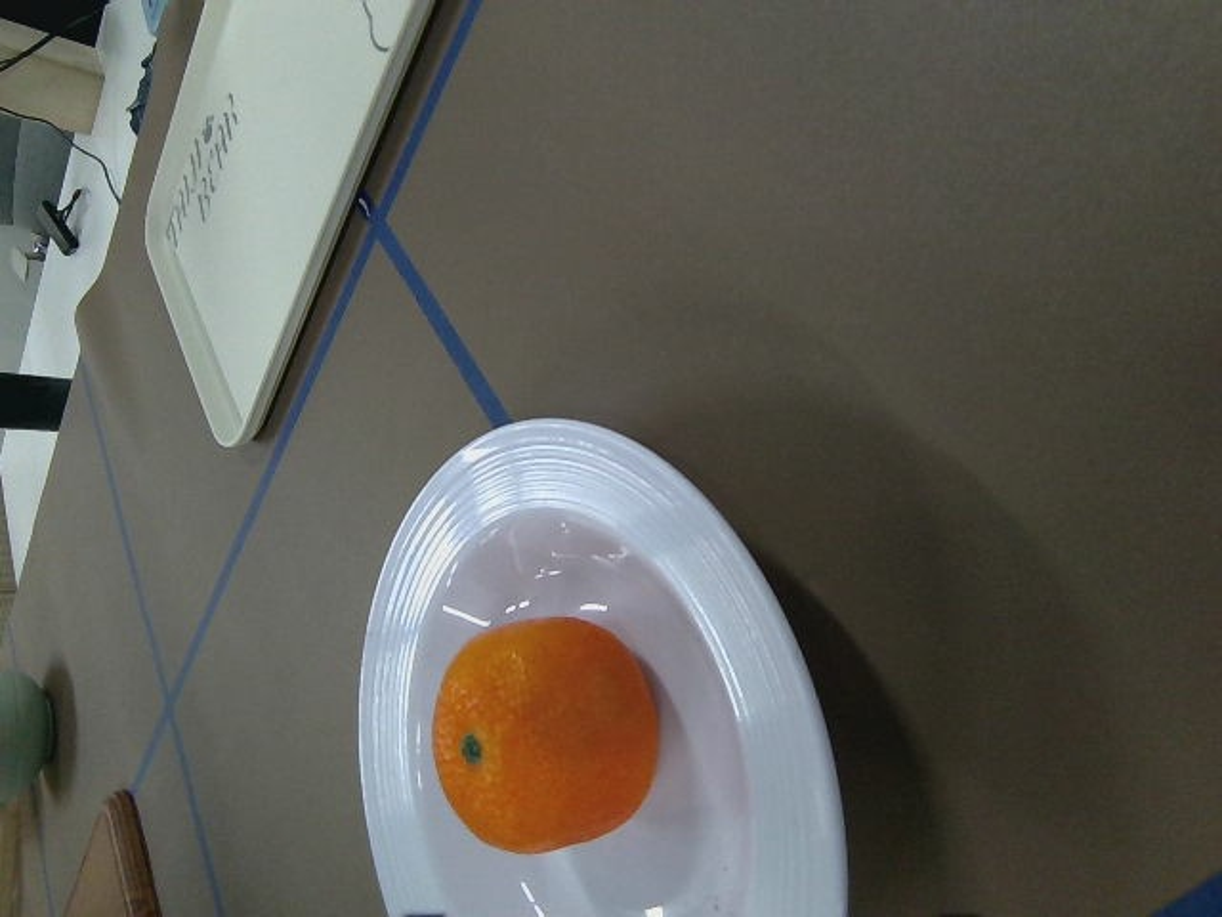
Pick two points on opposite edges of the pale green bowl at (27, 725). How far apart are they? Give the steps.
Actual size: about 10.5 cm
Opposite edges: (27, 677), (27, 786)
Size in pixels = 786 - 677 = 109 px
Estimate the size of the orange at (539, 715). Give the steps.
Actual size: about 6.3 cm
Opposite edges: (516, 624), (573, 844)
Size in pixels = sqrt((573 - 516)^2 + (844 - 624)^2) = 227 px
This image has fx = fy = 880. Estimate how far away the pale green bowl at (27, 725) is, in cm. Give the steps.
Depth = focal length * actual size / size in pixels = 880 * 10.5 / 109 = 84.8 cm
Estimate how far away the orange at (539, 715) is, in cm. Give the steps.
Depth = focal length * actual size / size in pixels = 880 * 6.3 / 227 = 24.4 cm
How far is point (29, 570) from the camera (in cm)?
94.8
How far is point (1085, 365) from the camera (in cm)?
20.0
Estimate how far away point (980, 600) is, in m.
0.214
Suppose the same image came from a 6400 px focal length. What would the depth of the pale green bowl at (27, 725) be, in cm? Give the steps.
Depth = focal length * actual size / size in pixels = 6400 * 10.5 / 109 = 616.5 cm
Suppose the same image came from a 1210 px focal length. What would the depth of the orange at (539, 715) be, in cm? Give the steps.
Depth = focal length * actual size / size in pixels = 1210 * 6.3 / 227 = 33.6 cm
